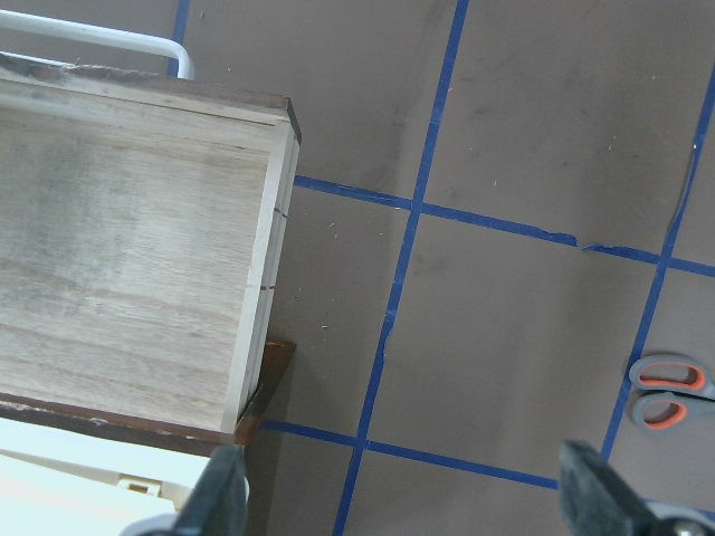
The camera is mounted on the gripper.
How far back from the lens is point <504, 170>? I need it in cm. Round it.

47

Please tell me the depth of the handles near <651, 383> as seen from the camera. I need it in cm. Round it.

49

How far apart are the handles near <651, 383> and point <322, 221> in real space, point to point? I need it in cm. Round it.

35

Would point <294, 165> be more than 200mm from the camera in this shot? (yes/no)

Yes

